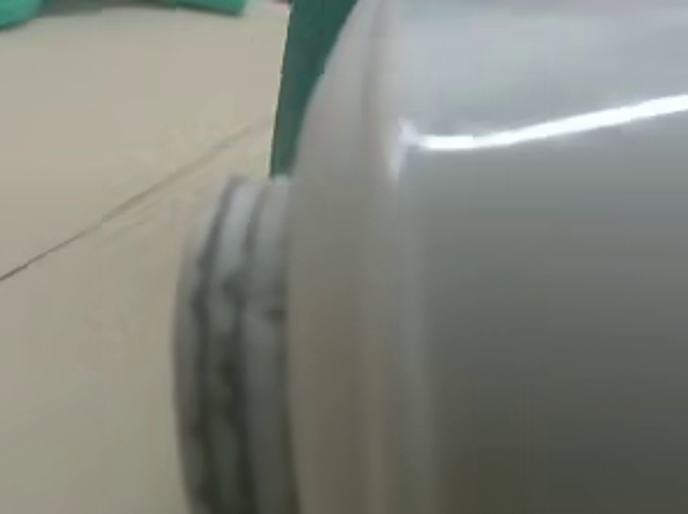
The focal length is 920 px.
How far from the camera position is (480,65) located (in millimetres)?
63

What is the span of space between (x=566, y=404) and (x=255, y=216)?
0.89 inches

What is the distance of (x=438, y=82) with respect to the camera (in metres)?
0.06

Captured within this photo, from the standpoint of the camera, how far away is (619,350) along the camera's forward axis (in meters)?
0.05

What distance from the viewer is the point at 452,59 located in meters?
0.06

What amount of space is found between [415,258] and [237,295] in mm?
11

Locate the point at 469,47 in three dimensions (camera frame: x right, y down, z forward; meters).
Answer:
(0.009, -0.015, 0.065)

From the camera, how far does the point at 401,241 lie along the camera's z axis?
5.3 cm

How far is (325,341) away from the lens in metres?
0.05

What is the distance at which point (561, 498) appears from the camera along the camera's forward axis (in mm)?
51

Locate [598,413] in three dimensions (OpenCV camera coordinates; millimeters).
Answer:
(15, 9, 51)

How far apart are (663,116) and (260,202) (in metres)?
0.03

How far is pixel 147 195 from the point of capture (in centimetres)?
46.1

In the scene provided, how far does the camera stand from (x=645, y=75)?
2.40 inches

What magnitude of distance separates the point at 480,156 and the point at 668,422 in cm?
1.9

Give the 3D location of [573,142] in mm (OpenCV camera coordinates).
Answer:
(14, -7, 57)

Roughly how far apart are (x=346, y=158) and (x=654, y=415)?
2.4 cm
